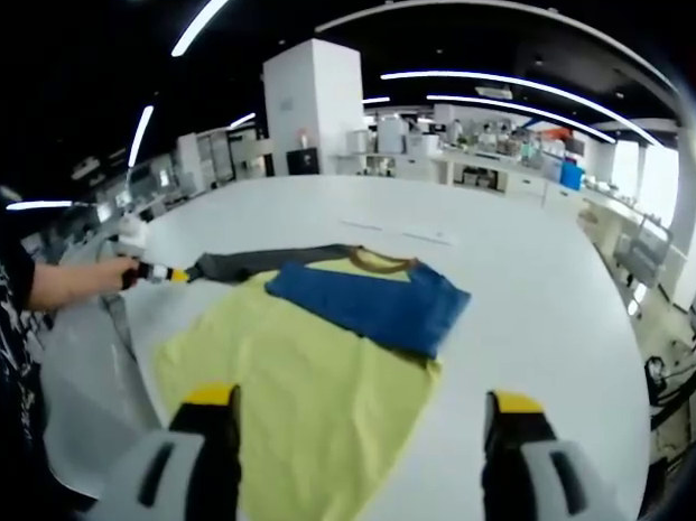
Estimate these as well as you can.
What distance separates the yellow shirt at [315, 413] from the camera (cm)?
It's about 19.7 centimetres away.

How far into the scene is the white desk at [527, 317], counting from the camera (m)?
About 0.271 metres from the camera.

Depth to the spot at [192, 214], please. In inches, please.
The depth is 40.6 inches.

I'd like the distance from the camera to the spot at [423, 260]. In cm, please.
Roughly 43.1 centimetres from the viewpoint.

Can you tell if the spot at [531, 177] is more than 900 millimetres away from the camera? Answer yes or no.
yes

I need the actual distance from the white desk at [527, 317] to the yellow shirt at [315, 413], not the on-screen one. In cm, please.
Approximately 32.0 centimetres.

